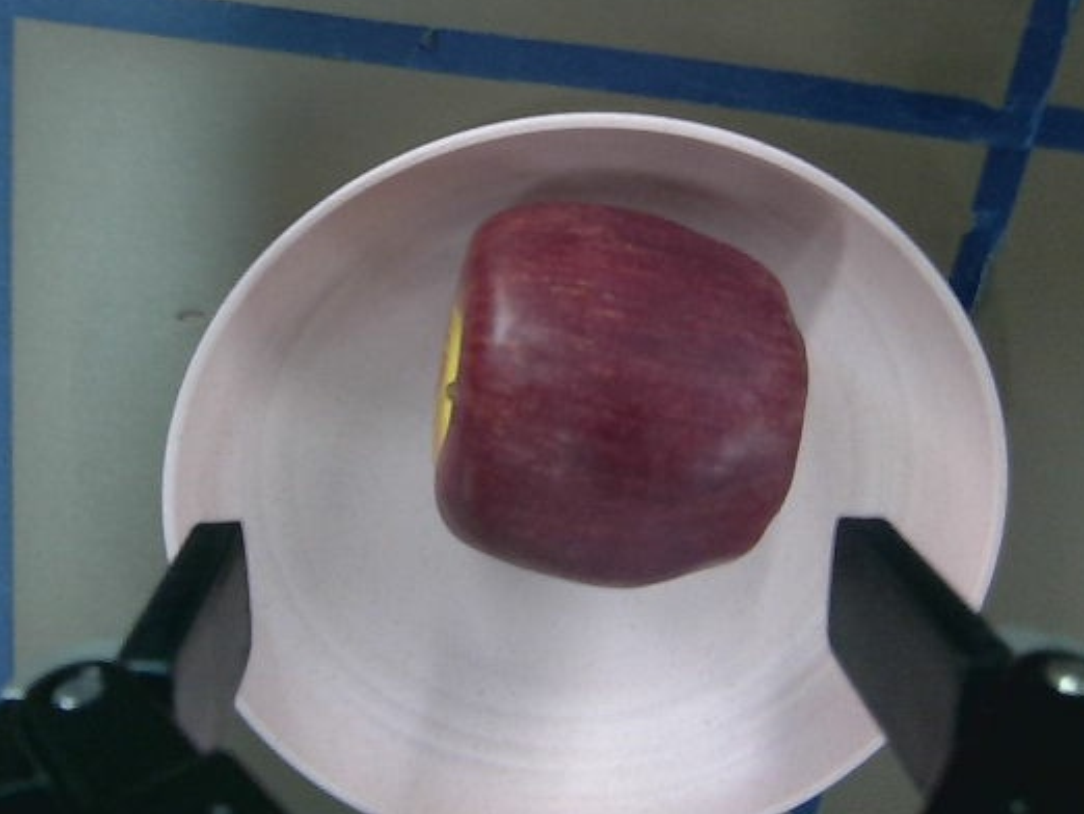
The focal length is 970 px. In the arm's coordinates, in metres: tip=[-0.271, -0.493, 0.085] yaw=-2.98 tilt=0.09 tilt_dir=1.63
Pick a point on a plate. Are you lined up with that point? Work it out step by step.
Plate: pixel (432, 680)
Going straight down, the gripper lands at: (532, 516)
Offset right in the picture: about -0.025 m
Offset up in the picture: about -0.088 m
Picture right, in the arm's axes = (cos(yaw), sin(yaw)) = (cos(-2.98), sin(-2.98)) = (-0.987, -0.161)
Picture up, in the arm's axes = (-sin(yaw), cos(yaw)) = (0.161, -0.987)
Move = offset right * picture right + offset up * picture up = -0.025 * (-0.987, -0.161) + (-0.088) * (0.161, -0.987) = (0.011, 0.091) m
Goal = tip + move = (-0.271, -0.493) + (0.011, 0.091) = (-0.260, -0.402) m
Length of the move = sqrt(0.011^2 + 0.091^2) = 0.092 m
Lined up (within 0.02 m)? 0.092 >= 0.02, so no
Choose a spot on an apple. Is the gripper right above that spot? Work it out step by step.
Apple: pixel (626, 378)
Going straight down, the gripper lands at: (532, 516)
Offset right in the picture: about 0.016 m
Offset up in the picture: about 0.025 m
Picture right, in the arm's axes = (cos(yaw), sin(yaw)) = (cos(-2.98), sin(-2.98)) = (-0.987, -0.161)
Picture up, in the arm's axes = (-sin(yaw), cos(yaw)) = (0.161, -0.987)
Move = offset right * picture right + offset up * picture up = 0.016 * (-0.987, -0.161) + 0.025 * (0.161, -0.987) = (-0.012, -0.027) m
Goal = tip + move = (-0.271, -0.493) + (-0.012, -0.027) = (-0.283, -0.520) m
Length of the move = sqrt((-0.012)^2 + (-0.027)^2) = 0.030 m
Lined up (within 0.02 m)? 0.030 >= 0.02, so no
